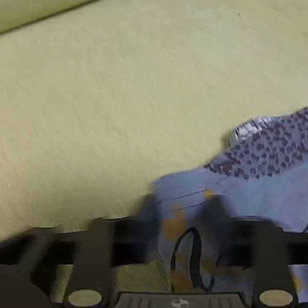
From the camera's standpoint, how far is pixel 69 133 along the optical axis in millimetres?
216

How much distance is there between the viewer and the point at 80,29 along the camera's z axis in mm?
296

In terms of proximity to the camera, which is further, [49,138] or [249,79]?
[249,79]

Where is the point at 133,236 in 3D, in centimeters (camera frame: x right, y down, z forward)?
(-0.7, 2.6, 10.0)

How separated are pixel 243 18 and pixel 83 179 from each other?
0.879ft

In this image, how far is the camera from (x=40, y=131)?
0.21m

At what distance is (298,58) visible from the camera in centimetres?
30.4

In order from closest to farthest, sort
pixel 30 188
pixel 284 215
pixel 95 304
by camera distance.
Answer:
pixel 95 304 → pixel 284 215 → pixel 30 188

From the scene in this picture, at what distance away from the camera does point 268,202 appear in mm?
158

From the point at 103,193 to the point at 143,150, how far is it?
0.04 m

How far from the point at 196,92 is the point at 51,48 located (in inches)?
5.43

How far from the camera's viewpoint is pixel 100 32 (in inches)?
11.62

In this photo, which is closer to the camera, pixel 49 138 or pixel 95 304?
pixel 95 304

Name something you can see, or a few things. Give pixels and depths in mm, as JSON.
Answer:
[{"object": "yellow-green sofa", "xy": [97, 80], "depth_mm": 252}]

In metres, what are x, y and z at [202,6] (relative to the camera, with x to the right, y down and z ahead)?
(0.055, -0.172, 0.350)

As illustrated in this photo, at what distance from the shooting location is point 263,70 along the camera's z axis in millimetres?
281

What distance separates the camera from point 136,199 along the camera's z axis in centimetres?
19.0

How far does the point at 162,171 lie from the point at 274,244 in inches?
4.90
